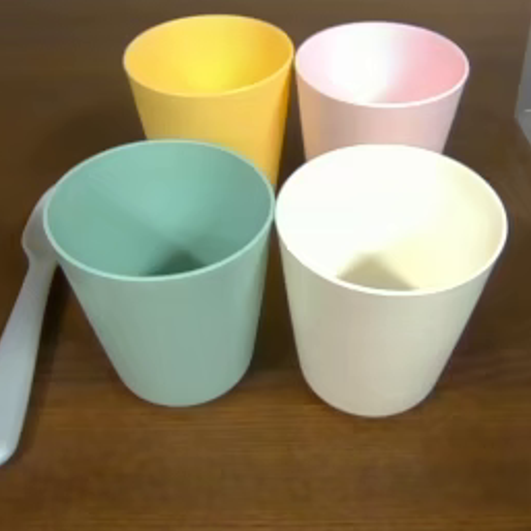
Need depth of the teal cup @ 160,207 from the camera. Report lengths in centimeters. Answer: 27.0 centimeters
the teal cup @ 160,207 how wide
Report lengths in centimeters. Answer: 6.7 centimeters
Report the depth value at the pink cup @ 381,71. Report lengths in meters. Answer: 0.331 meters
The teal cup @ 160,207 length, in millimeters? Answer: 98 millimeters
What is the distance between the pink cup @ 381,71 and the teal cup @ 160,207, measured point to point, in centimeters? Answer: 13.7 centimeters
